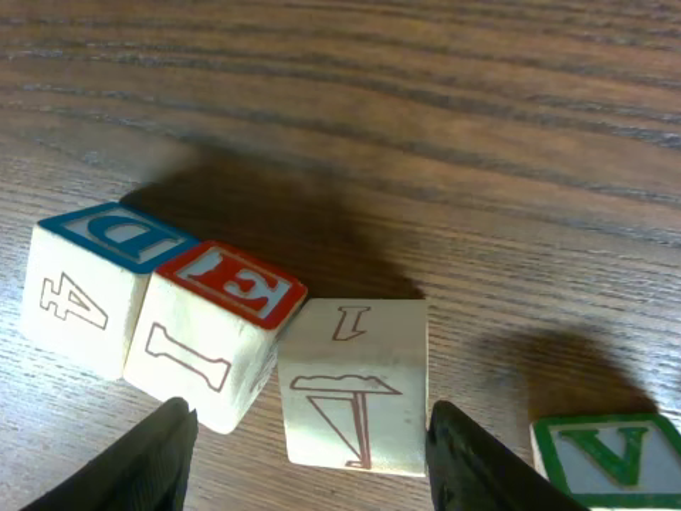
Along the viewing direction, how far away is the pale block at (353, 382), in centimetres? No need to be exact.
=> 10cm.
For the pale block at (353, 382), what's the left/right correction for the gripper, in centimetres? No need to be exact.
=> 1cm to the right.
